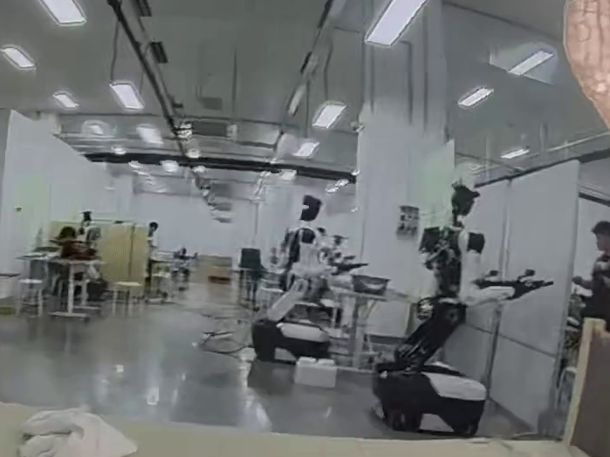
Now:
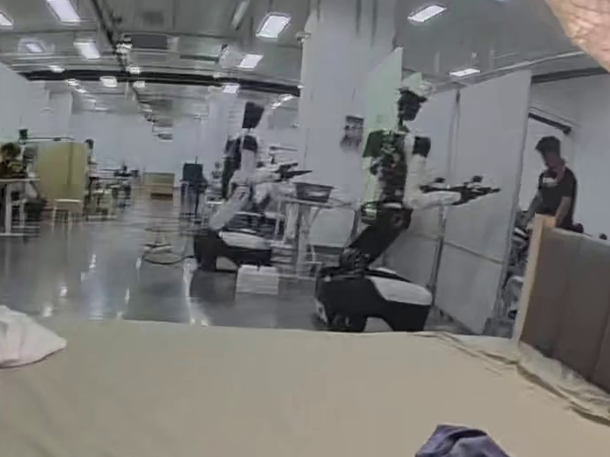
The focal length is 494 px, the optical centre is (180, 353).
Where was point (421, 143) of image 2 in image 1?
[476, 239]
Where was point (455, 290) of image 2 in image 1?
[510, 382]
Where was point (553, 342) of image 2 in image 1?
[601, 445]
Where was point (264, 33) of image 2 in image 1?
[320, 122]
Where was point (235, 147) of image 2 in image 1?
[293, 240]
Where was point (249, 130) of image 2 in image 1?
[307, 222]
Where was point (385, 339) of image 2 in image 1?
[441, 449]
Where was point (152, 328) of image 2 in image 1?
[218, 434]
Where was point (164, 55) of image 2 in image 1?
[223, 141]
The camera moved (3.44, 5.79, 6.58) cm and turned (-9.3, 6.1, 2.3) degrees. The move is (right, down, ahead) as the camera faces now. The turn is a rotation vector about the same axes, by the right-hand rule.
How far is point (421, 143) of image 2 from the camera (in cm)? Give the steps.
Match in image 1: (476, 239)
Lens distortion: too large to triangulate
Depth ≈ 239.8 cm
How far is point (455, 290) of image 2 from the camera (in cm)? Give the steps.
Match in image 1: (510, 382)
Lens distortion: too large to triangulate
Depth ≈ 323.4 cm
